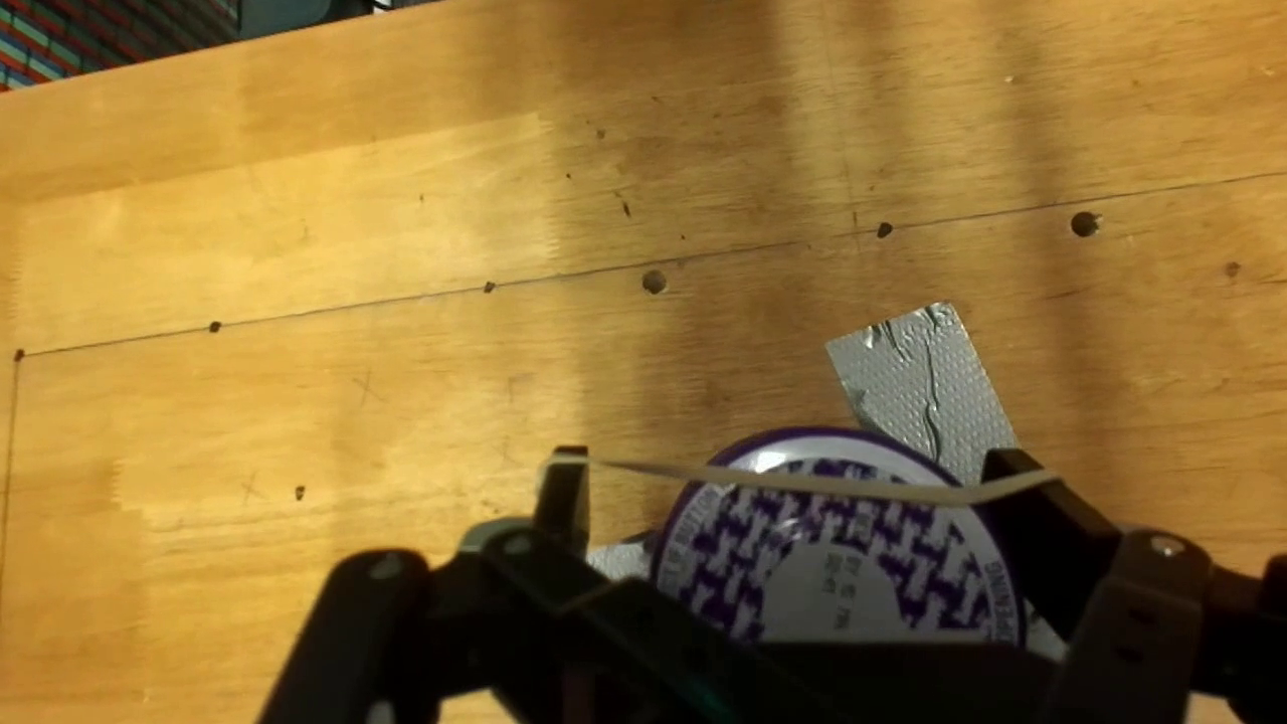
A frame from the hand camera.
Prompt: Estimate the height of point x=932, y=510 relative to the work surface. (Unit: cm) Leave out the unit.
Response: 13.7

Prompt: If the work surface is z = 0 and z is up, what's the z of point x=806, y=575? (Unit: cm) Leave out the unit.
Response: 13.6

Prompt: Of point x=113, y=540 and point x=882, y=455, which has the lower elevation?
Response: point x=113, y=540

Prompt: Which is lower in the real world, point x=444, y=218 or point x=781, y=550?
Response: point x=444, y=218

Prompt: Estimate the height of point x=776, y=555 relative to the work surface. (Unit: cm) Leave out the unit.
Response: 13.7

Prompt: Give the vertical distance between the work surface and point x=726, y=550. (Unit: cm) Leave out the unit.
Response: 13.7

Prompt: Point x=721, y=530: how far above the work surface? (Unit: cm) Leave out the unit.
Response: 13.7

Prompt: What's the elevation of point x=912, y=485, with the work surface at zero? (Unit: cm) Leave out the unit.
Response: 13.6

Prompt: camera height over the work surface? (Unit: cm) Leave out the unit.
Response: 28.0

